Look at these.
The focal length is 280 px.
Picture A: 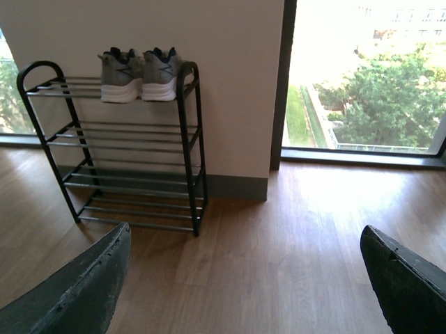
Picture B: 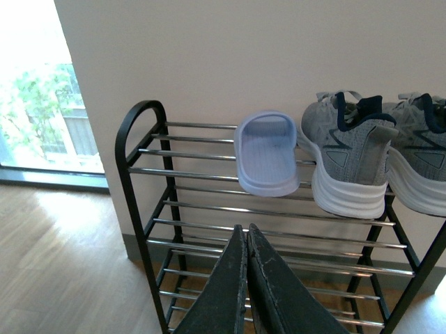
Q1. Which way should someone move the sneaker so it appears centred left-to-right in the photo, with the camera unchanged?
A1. left

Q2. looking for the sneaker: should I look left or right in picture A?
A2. left

